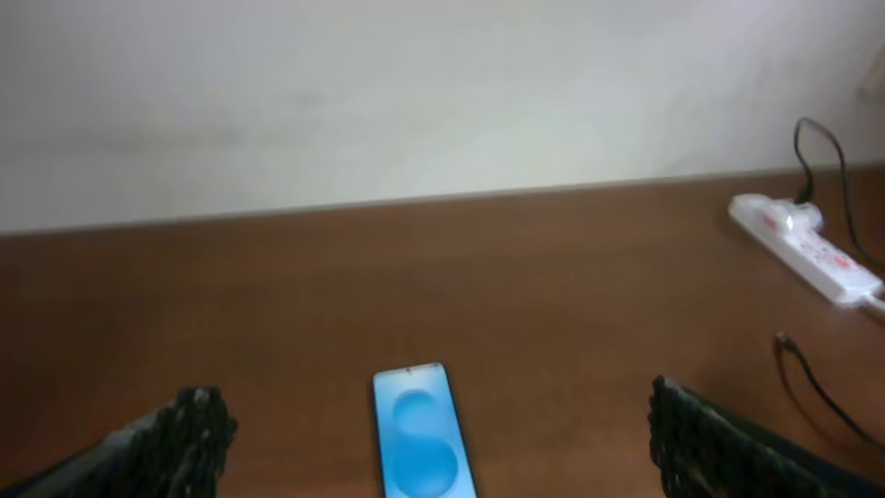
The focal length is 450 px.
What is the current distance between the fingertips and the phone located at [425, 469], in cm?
32.3
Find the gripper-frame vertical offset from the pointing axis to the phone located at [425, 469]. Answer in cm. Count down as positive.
26.2
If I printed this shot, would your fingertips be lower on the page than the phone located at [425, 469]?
no
